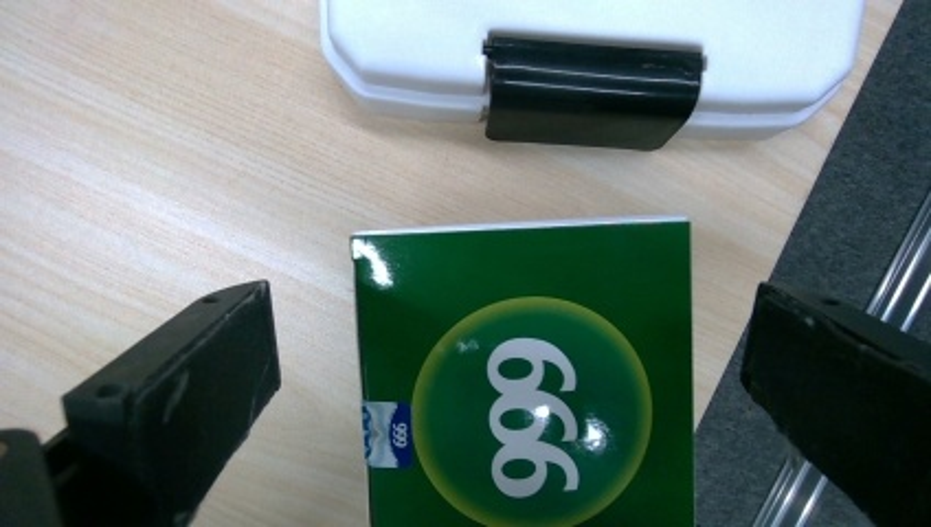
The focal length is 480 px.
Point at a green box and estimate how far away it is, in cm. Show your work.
Location: (525, 317)
Edges: (362, 381), (689, 371)
Size in the image = √((689 − 362)² + (381 − 371)²) = 327 px
Physical size ≈ 7.3 cm
Distance = focal length × physical size ÷ size in the image = 480 × 7.3 ÷ 327 = 10.7 cm
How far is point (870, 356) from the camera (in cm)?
6.6
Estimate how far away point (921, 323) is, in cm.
83.2
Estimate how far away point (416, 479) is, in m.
0.11
